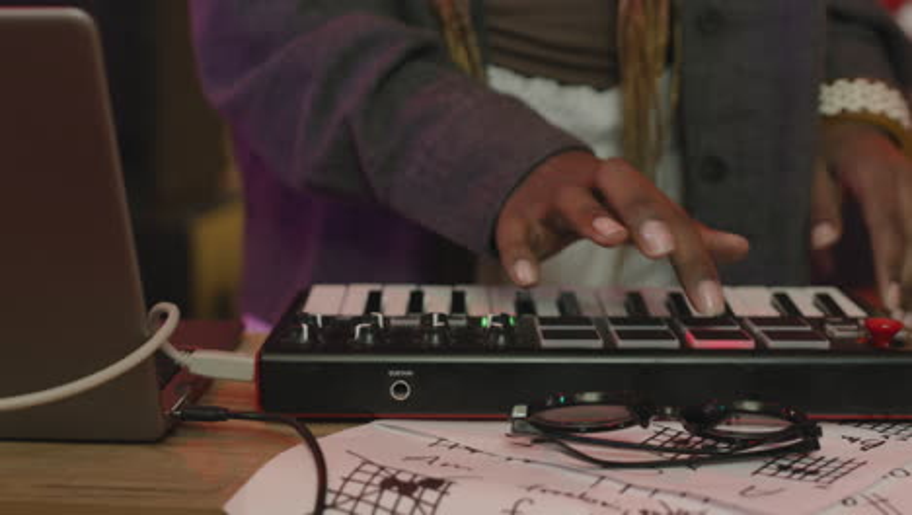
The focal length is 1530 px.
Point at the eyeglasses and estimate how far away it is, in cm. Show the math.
Location: (675, 451)
Edges: (511, 420), (819, 435)
Apparent span = sqrt((819 - 511)^2 + (435 - 420)^2) = 308 px
Real span ≈ 14.0 cm
Distance = focal length * real span / apparent span = 1530 * 14.0 / 308 = 69.5 cm
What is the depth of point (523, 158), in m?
0.81
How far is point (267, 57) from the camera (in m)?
0.98
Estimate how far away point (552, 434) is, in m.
0.69
